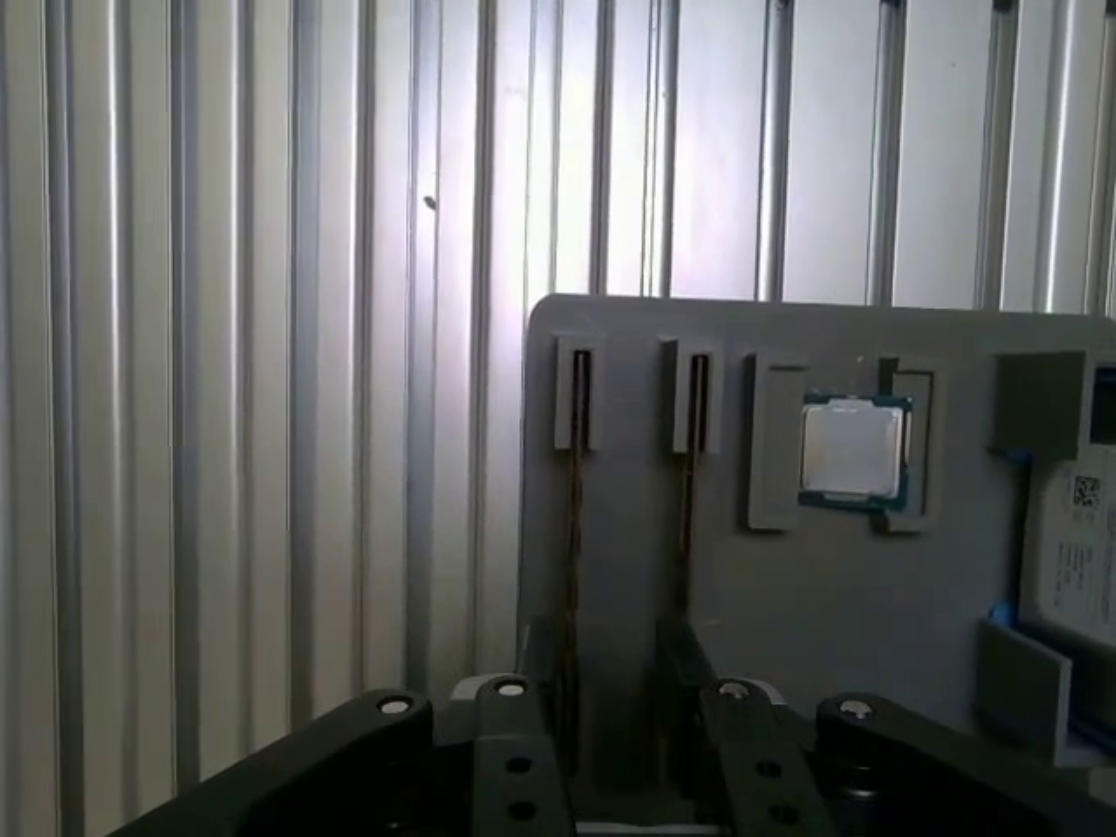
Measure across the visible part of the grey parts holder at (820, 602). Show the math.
Actual size ≈ 17.3 cm
Edge pixels: (522, 541), (1017, 558)
Size in the image = √((1017 − 522)² + (558 − 541)²) = 495 px
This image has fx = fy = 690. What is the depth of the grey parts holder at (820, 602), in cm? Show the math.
Distance from the camera = focal length × actual size ÷ size in the image = 690 × 17.3 ÷ 495 = 24.1 cm
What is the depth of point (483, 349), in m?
0.237
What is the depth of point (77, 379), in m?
0.233
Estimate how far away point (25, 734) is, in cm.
24.0
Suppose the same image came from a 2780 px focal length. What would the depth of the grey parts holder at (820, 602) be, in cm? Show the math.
Distance from the camera = focal length × actual size ÷ size in the image = 2780 × 17.3 ÷ 495 = 97.2 cm
